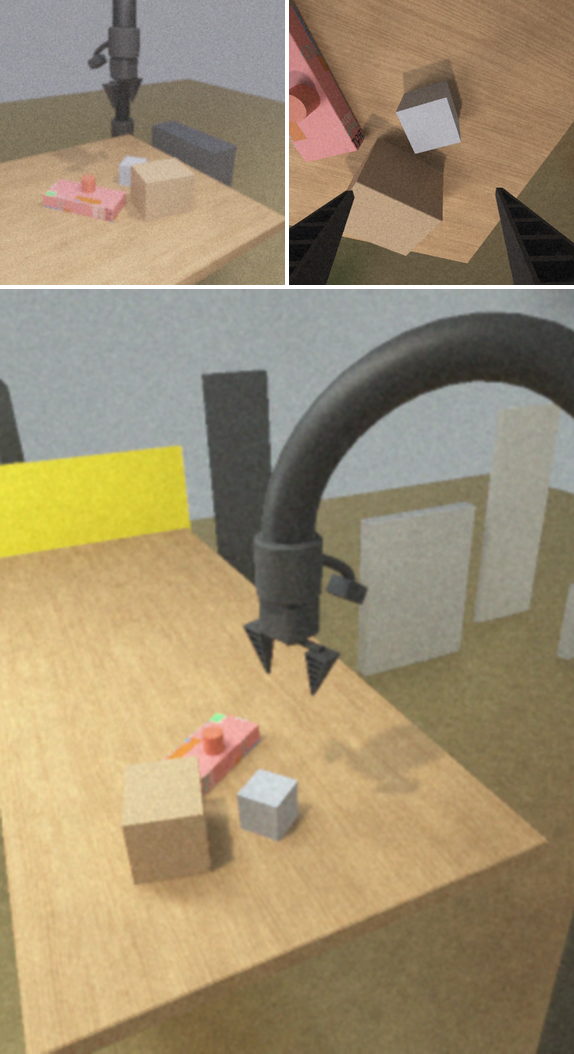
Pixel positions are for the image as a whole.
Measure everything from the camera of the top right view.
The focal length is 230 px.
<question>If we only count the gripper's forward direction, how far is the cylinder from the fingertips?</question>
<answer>5.4 inches</answer>
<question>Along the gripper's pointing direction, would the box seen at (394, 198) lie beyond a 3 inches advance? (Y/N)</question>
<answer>Y</answer>
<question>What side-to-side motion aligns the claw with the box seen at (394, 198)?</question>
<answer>left by 1.8 inches</answer>
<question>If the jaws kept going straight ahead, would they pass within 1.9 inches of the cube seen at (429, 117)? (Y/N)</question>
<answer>Y</answer>
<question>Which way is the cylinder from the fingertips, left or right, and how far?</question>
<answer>left by 5.4 inches</answer>
